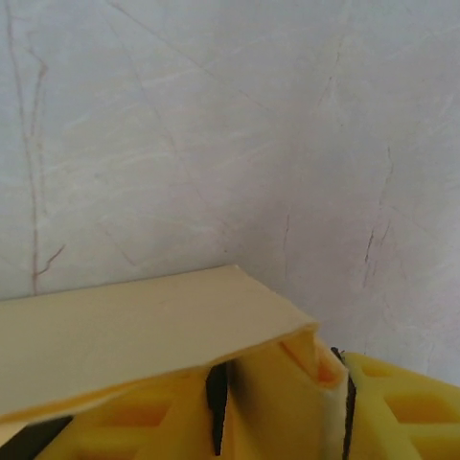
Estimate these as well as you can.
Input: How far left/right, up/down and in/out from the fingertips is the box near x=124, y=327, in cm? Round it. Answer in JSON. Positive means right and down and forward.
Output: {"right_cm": -3, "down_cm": -3, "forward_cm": -2}
